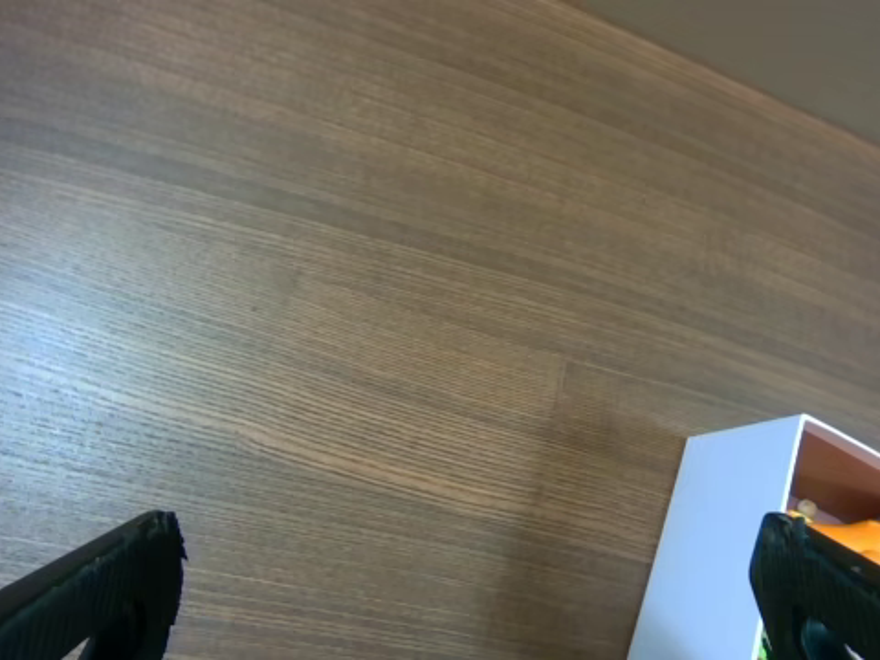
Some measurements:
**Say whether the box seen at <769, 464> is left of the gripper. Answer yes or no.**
No

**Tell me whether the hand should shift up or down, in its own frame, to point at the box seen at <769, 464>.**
Down

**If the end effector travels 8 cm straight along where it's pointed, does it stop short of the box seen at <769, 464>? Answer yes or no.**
Yes

